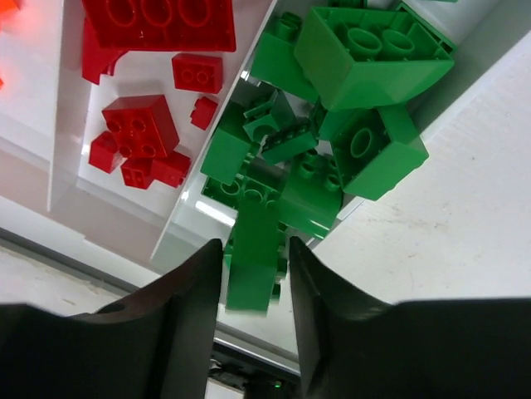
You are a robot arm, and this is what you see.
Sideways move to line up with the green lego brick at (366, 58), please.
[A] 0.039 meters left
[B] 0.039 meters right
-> [B] 0.039 meters right
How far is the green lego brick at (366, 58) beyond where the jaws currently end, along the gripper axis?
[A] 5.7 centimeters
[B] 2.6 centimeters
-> [B] 2.6 centimeters
